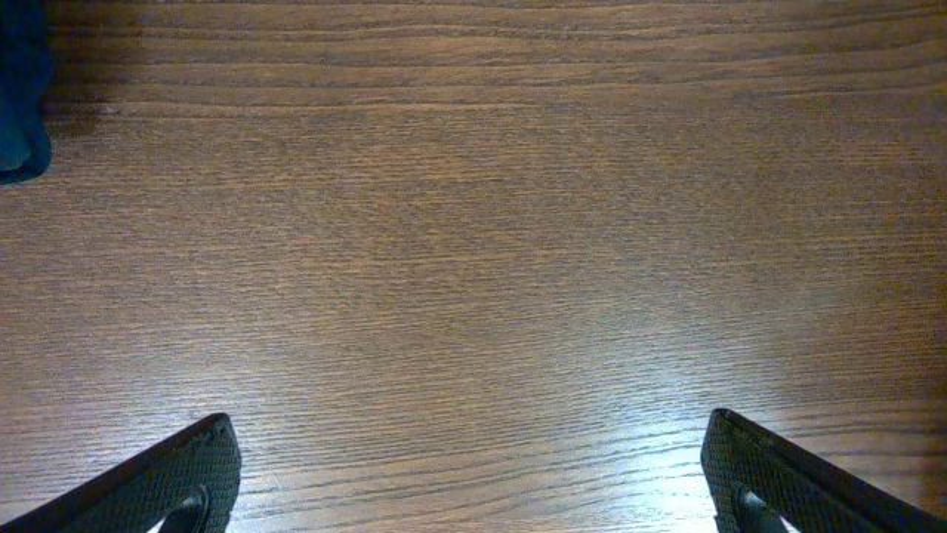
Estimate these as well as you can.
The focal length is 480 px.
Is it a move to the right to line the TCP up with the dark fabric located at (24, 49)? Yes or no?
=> No
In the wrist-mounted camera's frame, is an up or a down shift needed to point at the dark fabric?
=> Up
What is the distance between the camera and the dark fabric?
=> 14.0 centimetres
